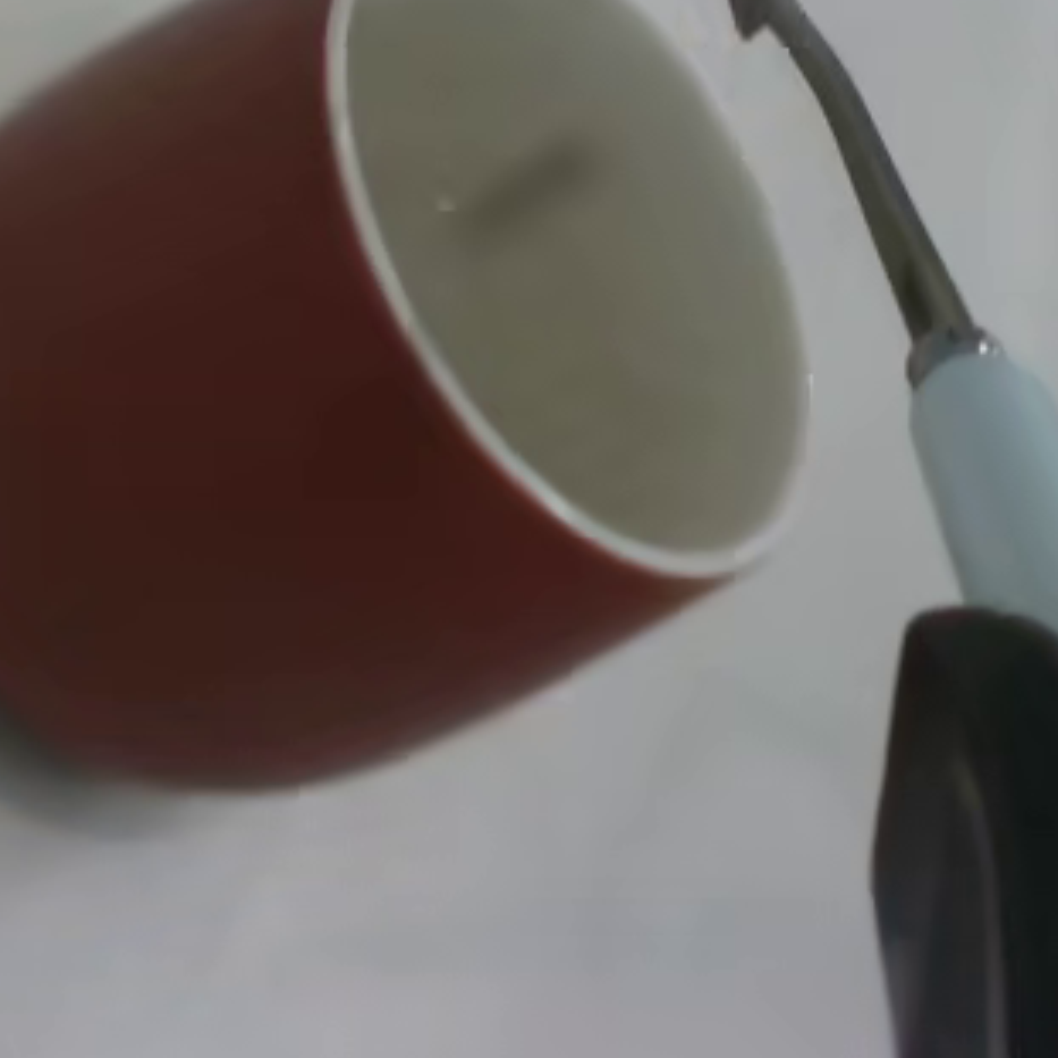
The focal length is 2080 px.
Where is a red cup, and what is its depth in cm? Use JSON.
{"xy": [341, 369], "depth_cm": 20.0}
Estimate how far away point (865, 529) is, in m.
0.42
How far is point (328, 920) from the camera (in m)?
0.28
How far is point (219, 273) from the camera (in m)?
0.21
